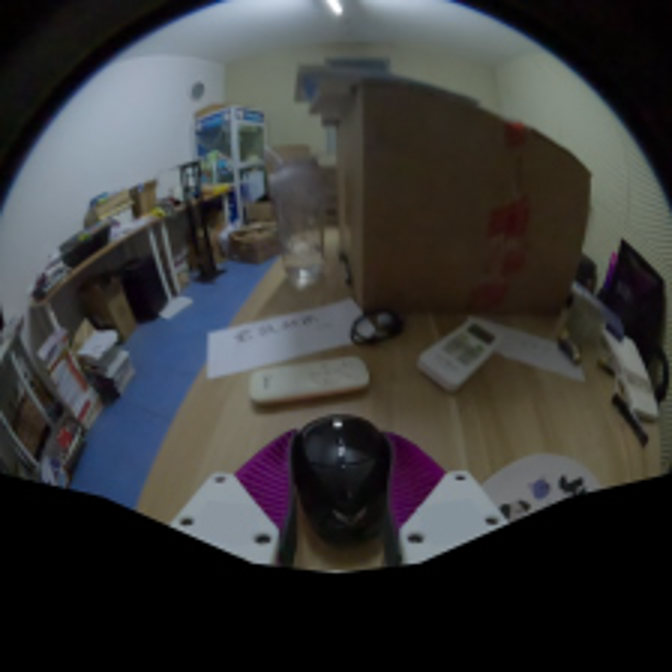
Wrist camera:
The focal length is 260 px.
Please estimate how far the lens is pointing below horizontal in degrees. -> 38°.
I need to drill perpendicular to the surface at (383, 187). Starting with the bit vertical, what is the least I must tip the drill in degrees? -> 90°.
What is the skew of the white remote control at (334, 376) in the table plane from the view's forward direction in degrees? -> 80°.
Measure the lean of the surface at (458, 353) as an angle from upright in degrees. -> 89°.
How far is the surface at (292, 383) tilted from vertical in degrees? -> 89°.
